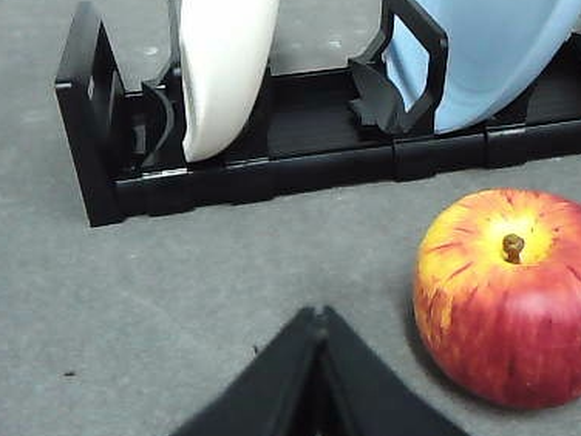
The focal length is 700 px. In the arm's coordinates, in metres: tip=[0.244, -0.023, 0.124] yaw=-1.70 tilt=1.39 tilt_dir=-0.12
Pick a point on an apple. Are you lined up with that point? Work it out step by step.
Apple: at (521, 296)
Spot straight below the gripper: below the image
Error right in the image: about 0.061 m
Error up in the image: about 0.081 m
Image right, in the arm's axes = (cos(yaw), sin(yaw)) = (cos(-1.70), sin(-1.70)) = (-0.129, -0.992)
Image up, in the arm's axes = (-sin(yaw), cos(yaw)) = (0.992, -0.129)
Move = error right * image right + error up * image up = 0.061 * (-0.129, -0.992) + 0.081 * (0.992, -0.129) = (0.072, -0.071) m
Goal = tip + move = (0.244, -0.023) + (0.072, -0.071) = (0.316, -0.094) m
Distance to move = sqrt(0.072^2 + (-0.071)^2) = 0.101 m
Lined up (within 0.02 m)? 0.101 >= 0.02, so no
